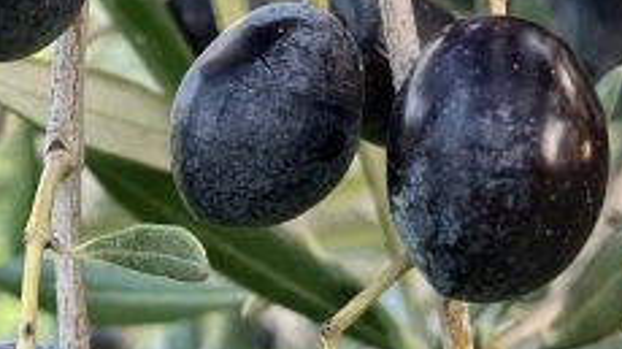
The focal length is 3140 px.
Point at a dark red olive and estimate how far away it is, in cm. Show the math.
Pixel: (496, 160)
Opposite edges: (485, 298), (507, 20)
Apparent span = √((507 − 485)² + (298 − 20)²) = 279 px
Physical span ≈ 2.1 cm
Distance from the camera = focal length × physical span / apparent span = 3140 × 2.1 / 279 = 23.6 cm
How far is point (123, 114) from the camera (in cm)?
32.2
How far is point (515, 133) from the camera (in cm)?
23.9
